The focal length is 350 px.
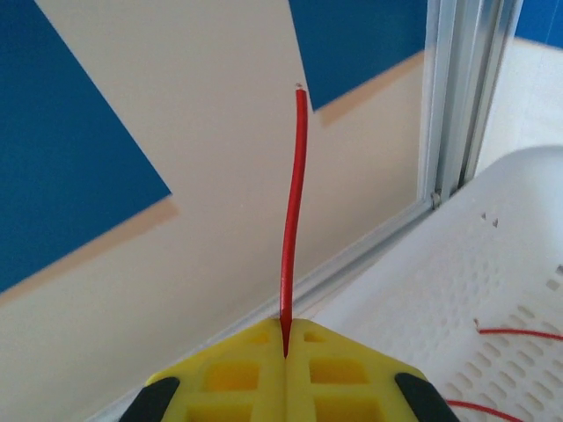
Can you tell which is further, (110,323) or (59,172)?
(110,323)

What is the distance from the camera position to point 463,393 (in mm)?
212

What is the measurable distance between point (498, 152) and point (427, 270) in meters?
0.179

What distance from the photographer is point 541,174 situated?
189mm

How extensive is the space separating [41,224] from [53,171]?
33 mm

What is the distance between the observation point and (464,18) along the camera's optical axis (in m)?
0.227

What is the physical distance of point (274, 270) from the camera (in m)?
0.314

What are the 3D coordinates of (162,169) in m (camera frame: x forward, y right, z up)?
(0.203, -0.070, 0.024)

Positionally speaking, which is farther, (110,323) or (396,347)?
(110,323)

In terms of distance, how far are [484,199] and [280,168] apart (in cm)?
12.9

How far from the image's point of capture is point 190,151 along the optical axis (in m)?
0.205

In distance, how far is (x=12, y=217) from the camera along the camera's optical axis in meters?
0.176

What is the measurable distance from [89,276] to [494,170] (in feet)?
0.831

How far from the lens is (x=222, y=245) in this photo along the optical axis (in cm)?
26.4

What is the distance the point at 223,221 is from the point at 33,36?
14.9 centimetres

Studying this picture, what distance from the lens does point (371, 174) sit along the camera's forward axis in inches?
12.04

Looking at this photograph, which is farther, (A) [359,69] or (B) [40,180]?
(A) [359,69]

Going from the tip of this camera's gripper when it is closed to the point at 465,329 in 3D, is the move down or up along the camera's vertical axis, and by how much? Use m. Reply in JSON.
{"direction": "down", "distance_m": 0.045}

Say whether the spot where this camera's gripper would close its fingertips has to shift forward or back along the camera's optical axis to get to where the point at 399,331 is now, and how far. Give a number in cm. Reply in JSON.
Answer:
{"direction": "forward", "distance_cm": 10.0}

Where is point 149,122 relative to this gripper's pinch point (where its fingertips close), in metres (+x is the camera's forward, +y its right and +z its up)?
(0.090, -0.072, 0.082)

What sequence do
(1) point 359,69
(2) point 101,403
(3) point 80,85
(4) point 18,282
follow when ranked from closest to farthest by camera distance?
(3) point 80,85, (4) point 18,282, (1) point 359,69, (2) point 101,403

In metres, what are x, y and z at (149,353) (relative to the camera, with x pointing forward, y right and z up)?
(0.294, -0.114, -0.123)

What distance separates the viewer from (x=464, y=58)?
246 millimetres

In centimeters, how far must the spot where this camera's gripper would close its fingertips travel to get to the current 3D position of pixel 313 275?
23.2

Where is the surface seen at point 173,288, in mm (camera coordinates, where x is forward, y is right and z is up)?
(265, -83, -60)

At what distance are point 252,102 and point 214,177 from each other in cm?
5.3

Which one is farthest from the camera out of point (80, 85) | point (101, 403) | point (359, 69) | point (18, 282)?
point (101, 403)
